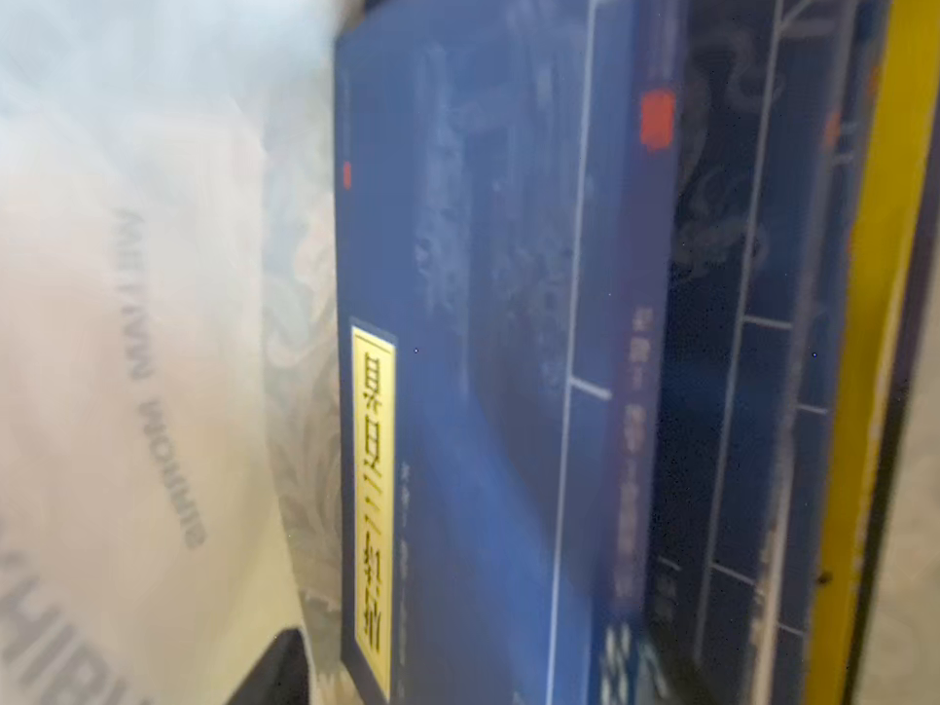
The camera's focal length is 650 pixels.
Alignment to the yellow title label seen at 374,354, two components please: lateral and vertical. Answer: left: 28 millimetres; up: 0 millimetres
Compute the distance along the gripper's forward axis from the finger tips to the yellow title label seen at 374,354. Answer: 79 millimetres
